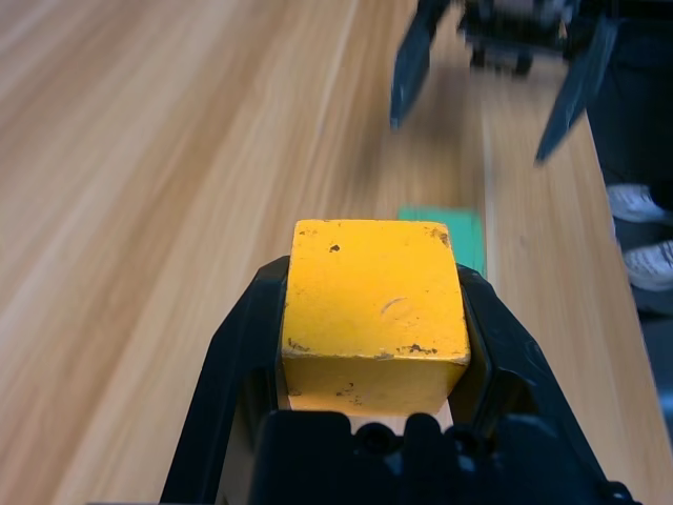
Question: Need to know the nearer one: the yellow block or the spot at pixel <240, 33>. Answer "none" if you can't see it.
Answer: the yellow block

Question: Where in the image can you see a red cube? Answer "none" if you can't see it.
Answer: none

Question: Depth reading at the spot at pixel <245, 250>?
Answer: 0.297 metres

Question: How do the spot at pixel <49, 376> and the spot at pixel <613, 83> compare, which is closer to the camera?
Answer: the spot at pixel <49, 376>

